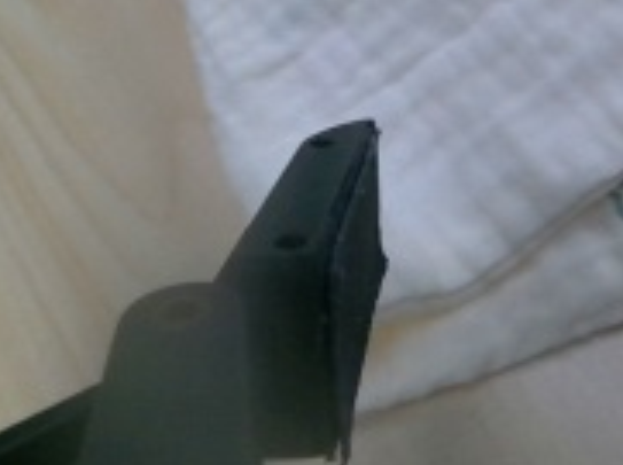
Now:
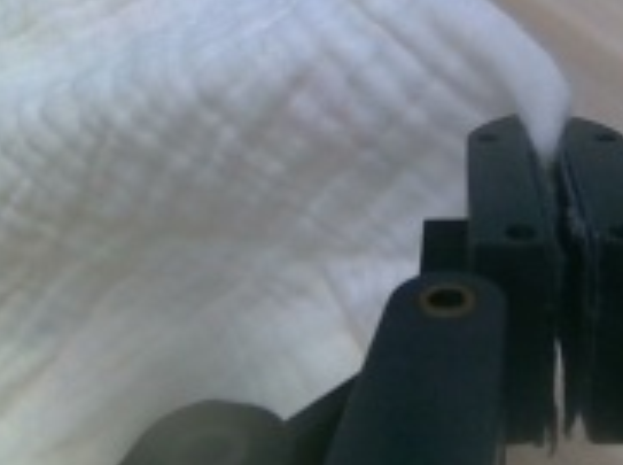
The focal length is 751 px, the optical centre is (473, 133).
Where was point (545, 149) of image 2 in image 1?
moved
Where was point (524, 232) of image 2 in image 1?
on the gripper
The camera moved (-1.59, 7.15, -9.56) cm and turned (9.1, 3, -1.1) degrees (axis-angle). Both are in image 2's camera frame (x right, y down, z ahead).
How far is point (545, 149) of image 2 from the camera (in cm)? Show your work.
In image 1: it moved, so can't triangulate
Depth by eye ≈ 10.3 cm
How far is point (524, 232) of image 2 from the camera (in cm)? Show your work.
In image 1: it moves with the camera, so can't triangulate
Depth by eye ≈ 8.0 cm
